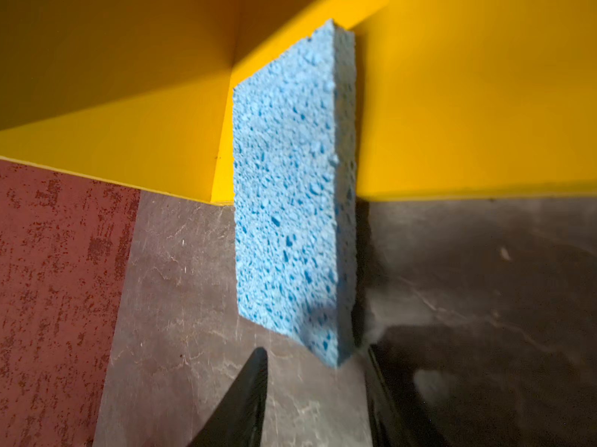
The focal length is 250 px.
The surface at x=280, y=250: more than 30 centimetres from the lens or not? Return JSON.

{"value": false}

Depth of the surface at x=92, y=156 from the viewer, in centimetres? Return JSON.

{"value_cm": 15.2}

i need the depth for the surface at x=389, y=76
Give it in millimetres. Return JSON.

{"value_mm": 94}

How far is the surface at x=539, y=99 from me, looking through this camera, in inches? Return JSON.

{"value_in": 2.4}

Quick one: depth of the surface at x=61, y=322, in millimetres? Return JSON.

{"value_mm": 433}

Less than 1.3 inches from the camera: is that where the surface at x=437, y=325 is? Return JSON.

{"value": false}

